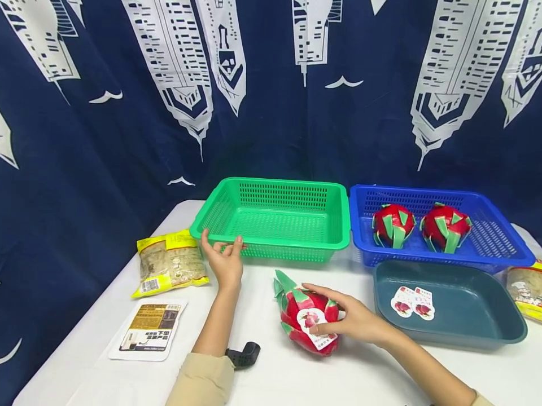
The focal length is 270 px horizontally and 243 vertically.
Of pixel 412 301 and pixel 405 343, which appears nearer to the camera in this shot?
pixel 405 343

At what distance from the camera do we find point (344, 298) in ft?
1.400

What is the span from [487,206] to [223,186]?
673 mm

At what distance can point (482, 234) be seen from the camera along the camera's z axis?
0.610 metres

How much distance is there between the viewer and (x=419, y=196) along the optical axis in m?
0.711

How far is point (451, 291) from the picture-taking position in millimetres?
533

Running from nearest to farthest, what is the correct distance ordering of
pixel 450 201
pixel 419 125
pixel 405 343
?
1. pixel 405 343
2. pixel 419 125
3. pixel 450 201

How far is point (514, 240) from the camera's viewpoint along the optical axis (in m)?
0.515

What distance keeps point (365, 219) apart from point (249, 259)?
0.343 meters

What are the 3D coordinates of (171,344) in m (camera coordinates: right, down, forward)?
(-0.173, 0.277, 0.487)

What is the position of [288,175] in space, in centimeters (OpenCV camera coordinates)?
(4.9, -8.7, 74.9)

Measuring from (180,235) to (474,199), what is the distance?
747 millimetres

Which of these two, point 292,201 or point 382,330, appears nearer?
point 382,330

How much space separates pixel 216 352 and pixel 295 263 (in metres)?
0.276

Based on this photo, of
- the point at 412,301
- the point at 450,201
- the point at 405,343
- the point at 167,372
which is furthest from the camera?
the point at 450,201

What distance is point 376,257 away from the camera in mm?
566

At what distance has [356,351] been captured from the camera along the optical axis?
0.460 meters

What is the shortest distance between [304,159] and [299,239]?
0.765 feet

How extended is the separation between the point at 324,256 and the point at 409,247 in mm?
229

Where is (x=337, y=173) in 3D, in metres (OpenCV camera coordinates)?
(0.182, -0.088, 0.722)

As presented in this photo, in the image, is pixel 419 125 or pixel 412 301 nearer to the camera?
pixel 412 301

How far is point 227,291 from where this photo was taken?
0.483m

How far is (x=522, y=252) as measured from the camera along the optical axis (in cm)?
49.1
